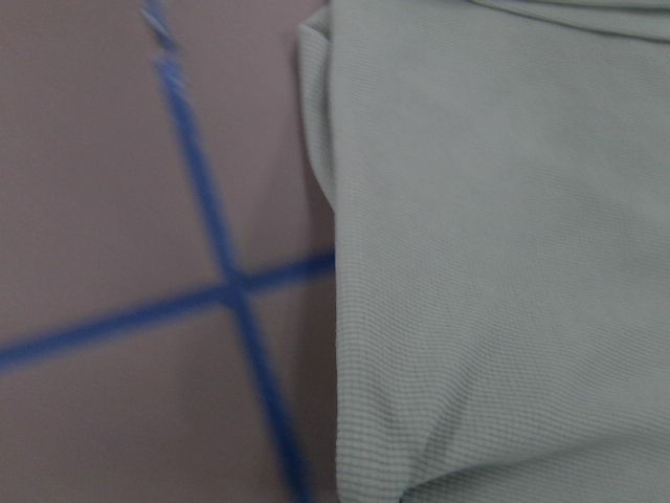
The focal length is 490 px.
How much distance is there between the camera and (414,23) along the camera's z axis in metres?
0.27

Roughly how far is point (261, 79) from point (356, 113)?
0.174ft

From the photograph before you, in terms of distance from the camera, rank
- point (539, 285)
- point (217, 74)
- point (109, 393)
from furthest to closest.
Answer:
point (217, 74) → point (539, 285) → point (109, 393)

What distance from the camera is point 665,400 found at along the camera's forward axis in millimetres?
213

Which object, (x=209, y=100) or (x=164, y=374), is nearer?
(x=164, y=374)

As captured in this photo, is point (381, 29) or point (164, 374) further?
point (381, 29)

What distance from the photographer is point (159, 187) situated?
0.759ft

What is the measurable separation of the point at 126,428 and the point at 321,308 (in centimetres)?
9.7

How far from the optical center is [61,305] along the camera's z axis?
0.21 m

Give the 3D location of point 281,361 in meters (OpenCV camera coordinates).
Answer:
(-0.024, 0.048, 0.219)

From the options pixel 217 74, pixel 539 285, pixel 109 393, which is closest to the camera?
pixel 109 393

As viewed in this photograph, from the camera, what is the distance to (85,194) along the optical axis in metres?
0.23

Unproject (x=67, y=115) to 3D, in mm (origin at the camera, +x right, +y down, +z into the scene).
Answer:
(-131, -68, 238)

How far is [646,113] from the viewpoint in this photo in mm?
266

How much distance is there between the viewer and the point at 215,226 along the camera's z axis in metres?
0.23

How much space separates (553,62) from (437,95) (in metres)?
0.07

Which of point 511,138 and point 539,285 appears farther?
point 511,138

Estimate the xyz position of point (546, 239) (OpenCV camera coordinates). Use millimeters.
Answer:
(104, -7, 239)

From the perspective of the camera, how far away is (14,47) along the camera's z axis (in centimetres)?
24.5

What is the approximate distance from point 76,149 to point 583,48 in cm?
27.5

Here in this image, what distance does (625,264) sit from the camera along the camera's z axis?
239mm

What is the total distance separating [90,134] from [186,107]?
48mm

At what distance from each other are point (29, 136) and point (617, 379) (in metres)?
0.29
